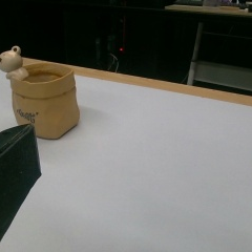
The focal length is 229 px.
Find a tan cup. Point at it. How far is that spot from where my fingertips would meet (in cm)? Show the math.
Where the fingertips would meet: at (148, 139), depth ~ 11.2 cm
Tan cup: at (44, 99), depth ~ 25.6 cm
Ahead = object depth - fingertip depth = 25.6 - 11.2 = 14.4 cm
Right of the fingertips ~ -10.6 cm
Down from the fingertips ~ -3.6 cm
Total distance = sqrt(ahead**2 + right**2 + down**2) = sqrt(14.4**2 + (-10.6)**2 + (-3.6)**2) = 18.2 cm
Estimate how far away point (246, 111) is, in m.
0.353
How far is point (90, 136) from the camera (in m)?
0.297
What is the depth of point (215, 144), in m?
0.284
